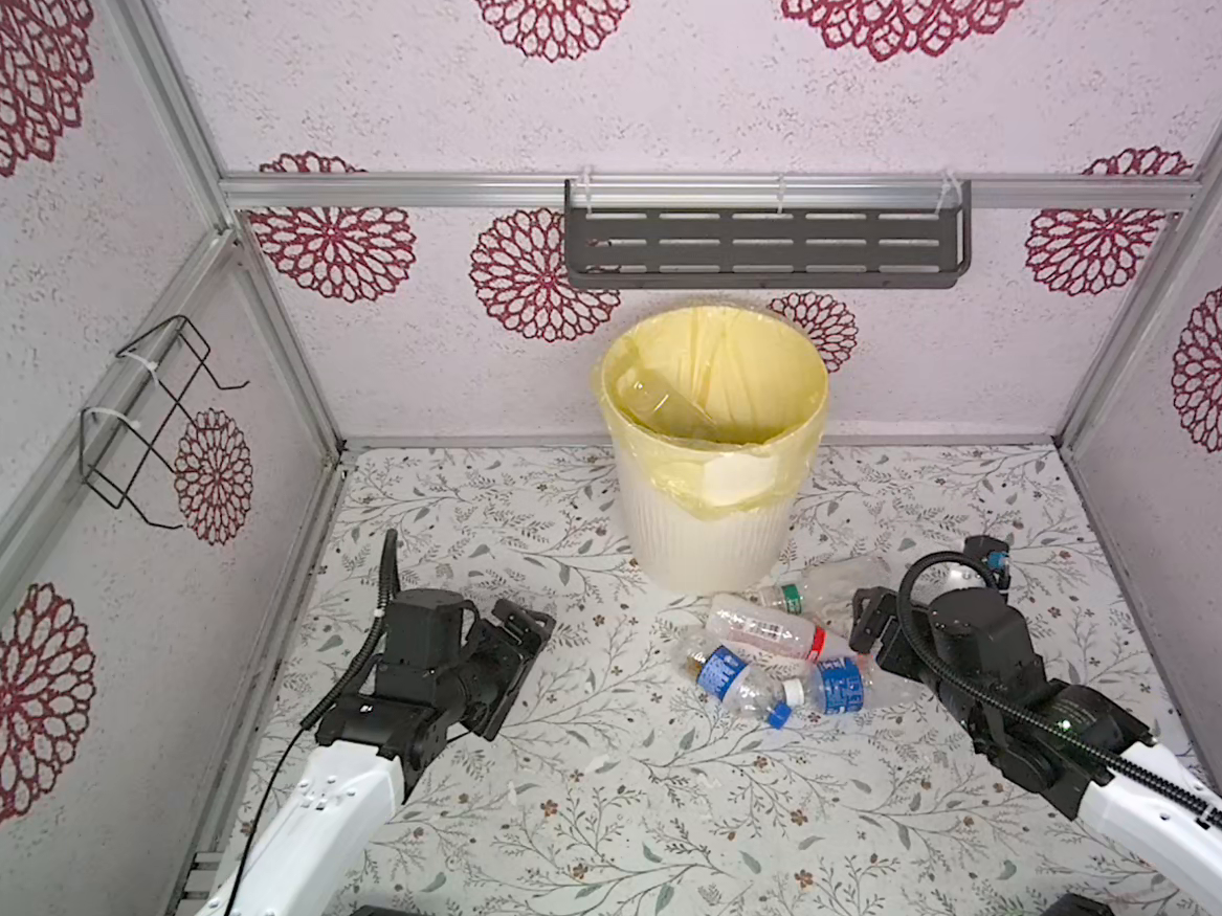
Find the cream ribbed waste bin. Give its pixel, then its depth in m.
(659, 536), 1.108 m
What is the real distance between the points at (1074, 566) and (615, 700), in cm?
66.6
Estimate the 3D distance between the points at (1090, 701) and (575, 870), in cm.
54.3
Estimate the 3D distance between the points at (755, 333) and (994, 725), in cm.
56.7
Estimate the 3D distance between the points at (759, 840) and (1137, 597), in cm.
67.0
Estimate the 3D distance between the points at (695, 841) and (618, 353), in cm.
56.5
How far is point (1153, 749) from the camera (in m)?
0.53
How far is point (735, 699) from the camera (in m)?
0.95
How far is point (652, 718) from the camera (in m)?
0.94
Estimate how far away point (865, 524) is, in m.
1.14
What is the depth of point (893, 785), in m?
0.89
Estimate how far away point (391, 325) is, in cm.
110.8
